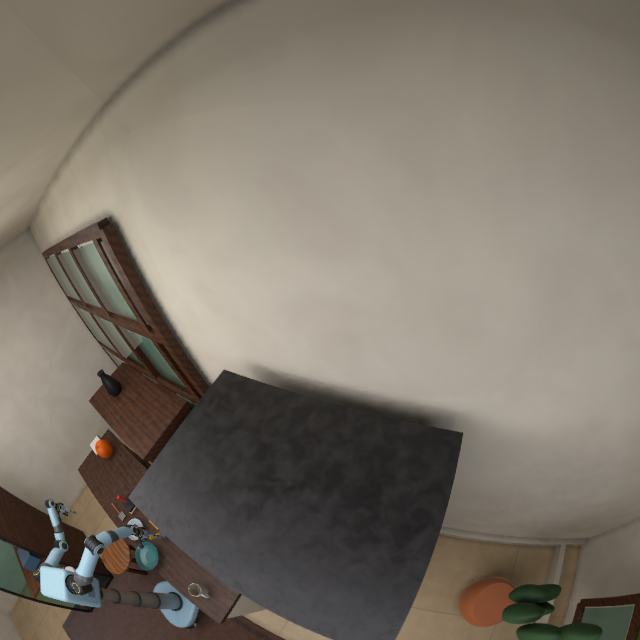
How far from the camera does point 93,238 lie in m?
0.852

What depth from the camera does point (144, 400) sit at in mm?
1743

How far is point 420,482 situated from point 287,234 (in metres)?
0.628

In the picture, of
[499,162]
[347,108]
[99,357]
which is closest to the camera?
[499,162]

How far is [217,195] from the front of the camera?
22.14 inches

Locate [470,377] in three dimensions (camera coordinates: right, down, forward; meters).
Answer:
(0.361, 0.138, 0.594)

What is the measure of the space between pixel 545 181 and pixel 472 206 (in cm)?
13.0

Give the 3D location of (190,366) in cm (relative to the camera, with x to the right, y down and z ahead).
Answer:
(-64.0, 23.0, 126.7)

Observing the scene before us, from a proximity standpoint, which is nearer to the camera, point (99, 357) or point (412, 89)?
point (412, 89)

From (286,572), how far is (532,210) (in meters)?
0.823

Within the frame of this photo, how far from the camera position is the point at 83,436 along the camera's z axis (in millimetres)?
2556

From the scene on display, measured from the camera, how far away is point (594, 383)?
0.421 m

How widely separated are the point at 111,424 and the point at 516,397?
7.836ft

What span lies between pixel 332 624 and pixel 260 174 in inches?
36.23

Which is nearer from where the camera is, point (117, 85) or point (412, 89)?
point (412, 89)

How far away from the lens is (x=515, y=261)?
0.383 metres

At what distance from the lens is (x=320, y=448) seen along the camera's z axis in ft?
2.180

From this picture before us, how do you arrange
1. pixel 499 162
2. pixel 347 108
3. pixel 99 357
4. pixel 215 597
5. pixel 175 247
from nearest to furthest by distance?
1. pixel 499 162
2. pixel 347 108
3. pixel 175 247
4. pixel 215 597
5. pixel 99 357

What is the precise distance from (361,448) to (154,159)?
0.920 m

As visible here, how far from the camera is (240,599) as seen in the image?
3.452 ft

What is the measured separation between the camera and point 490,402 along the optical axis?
0.616 m

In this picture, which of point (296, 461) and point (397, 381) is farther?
point (397, 381)

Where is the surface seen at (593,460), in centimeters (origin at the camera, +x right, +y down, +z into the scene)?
(97.6, 50.1, 55.7)
